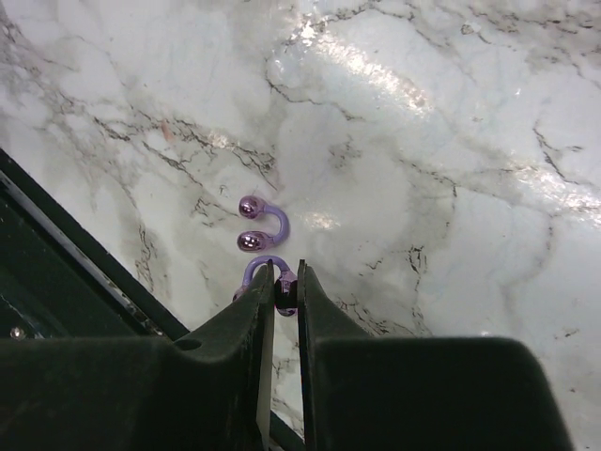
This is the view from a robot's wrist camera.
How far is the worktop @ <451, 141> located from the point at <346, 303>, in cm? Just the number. 9.3
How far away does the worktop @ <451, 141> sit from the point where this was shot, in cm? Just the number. 16.3
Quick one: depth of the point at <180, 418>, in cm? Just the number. 4.6
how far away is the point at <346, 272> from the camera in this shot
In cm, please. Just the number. 18.7
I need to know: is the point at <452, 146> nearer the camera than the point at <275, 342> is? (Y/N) Y
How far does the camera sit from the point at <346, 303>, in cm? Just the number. 18.9
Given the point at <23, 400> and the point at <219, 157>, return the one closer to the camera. point at <23, 400>
